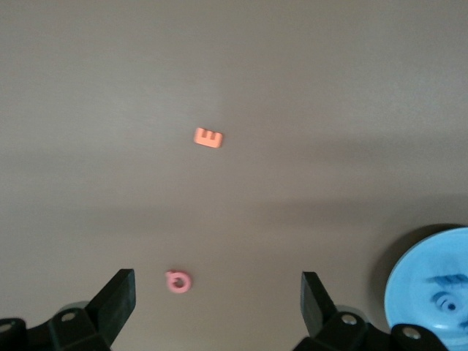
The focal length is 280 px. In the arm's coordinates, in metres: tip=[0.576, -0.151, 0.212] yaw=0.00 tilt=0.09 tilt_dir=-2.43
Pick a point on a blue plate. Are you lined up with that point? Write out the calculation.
Blue plate: pixel (426, 292)
Spot straight below the gripper: (240, 200)
Offset right in the picture: about 0.251 m
Offset up in the picture: about -0.127 m
Picture right, in the arm's axes = (cos(yaw), sin(yaw)) = (cos(0.00), sin(0.00)) = (1.000, 0.000)
Picture up, in the arm's axes = (-sin(yaw), cos(yaw)) = (0.000, 1.000)
Move = offset right * picture right + offset up * picture up = 0.251 * (1.000, 0.000) + (-0.127) * (0.000, 1.000) = (0.251, -0.127) m
Target = tip + move = (0.576, -0.151) + (0.251, -0.127) = (0.827, -0.278) m
Distance to move = sqrt(0.251^2 + (-0.127)^2) = 0.281 m
Lined up (within 0.02 m)? 0.281 >= 0.02, so no
